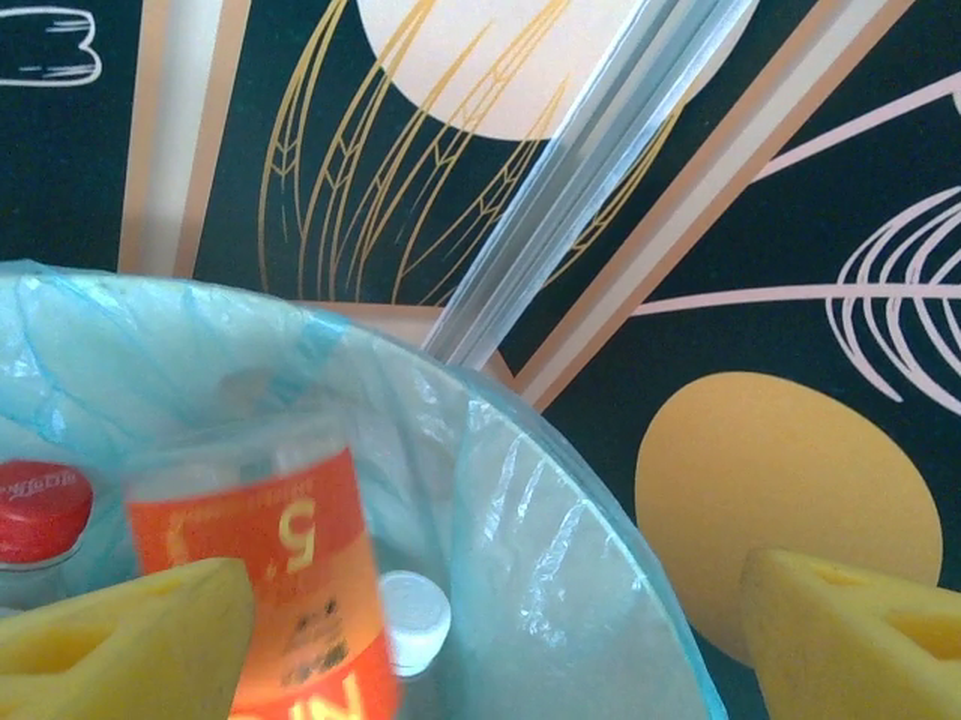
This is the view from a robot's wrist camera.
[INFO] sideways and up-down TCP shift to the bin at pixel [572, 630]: Right 3 cm and down 8 cm.
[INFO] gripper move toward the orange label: Left 4 cm, down 5 cm and forward 3 cm.
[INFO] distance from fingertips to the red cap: 15 cm.
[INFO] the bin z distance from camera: 18 cm.
